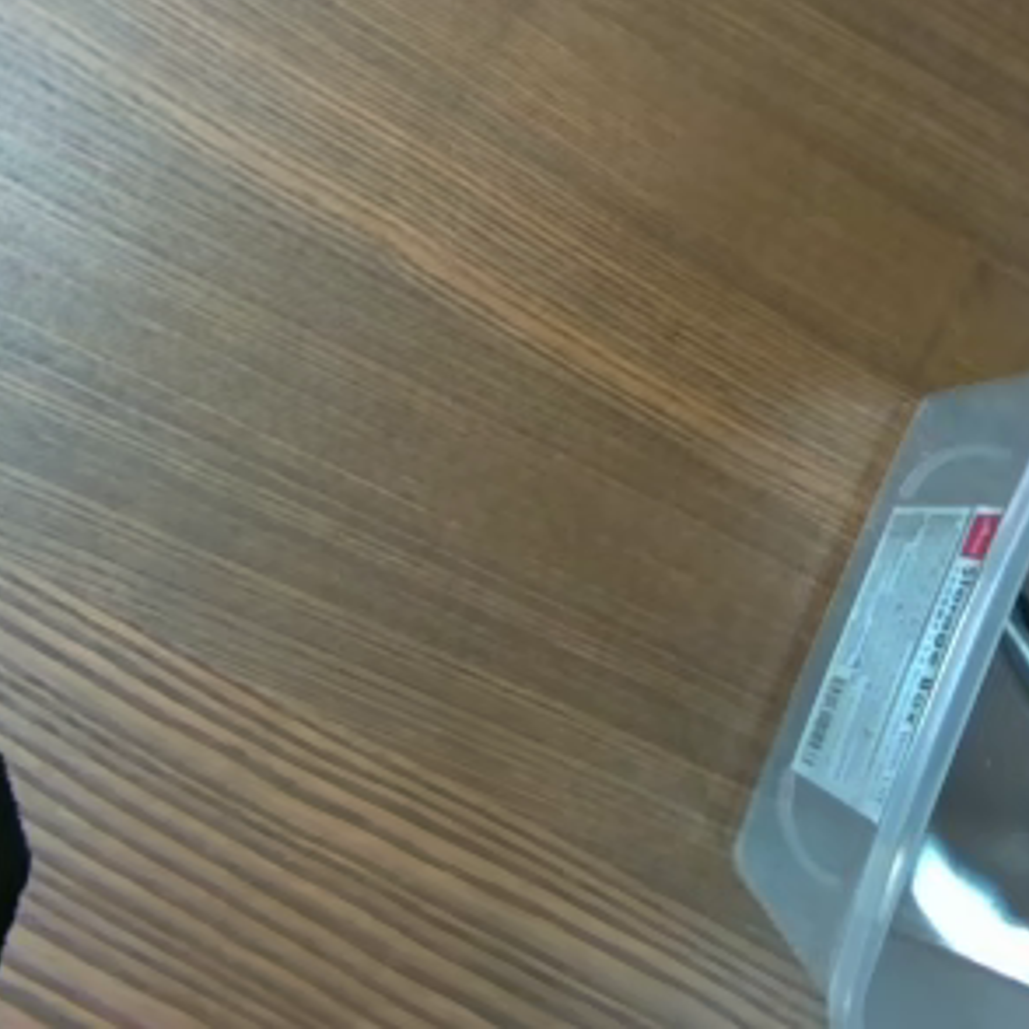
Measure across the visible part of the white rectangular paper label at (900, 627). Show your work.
Physical size ≈ 7.9 cm
Edges: (837, 793), (946, 509)
Size in pixels = √((946 - 837)² + (793 - 509)²) = 304 px
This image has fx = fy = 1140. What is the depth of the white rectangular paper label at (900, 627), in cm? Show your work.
Depth = focal length · physical size / size in pixels = 1140 · 7.9 / 304 = 29.6 cm
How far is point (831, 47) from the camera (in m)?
0.359
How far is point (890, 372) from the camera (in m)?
0.358
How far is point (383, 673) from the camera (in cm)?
32.2
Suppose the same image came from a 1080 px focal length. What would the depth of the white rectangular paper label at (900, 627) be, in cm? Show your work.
Depth = focal length · physical size / size in pixels = 1080 · 7.9 / 304 = 28.1 cm
